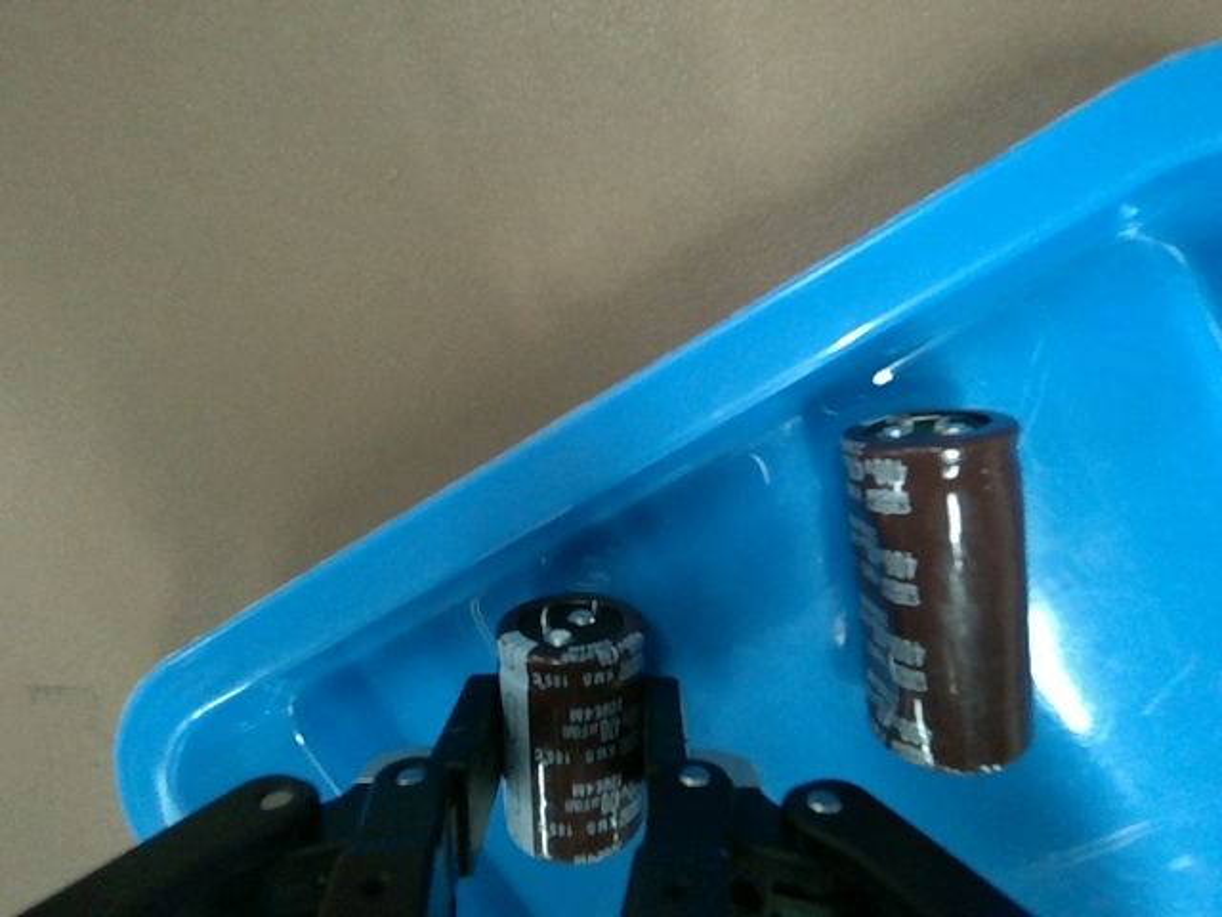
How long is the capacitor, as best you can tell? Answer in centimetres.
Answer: Approximately 5.2 cm.
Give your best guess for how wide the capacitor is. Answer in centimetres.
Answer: Approximately 2.7 cm.
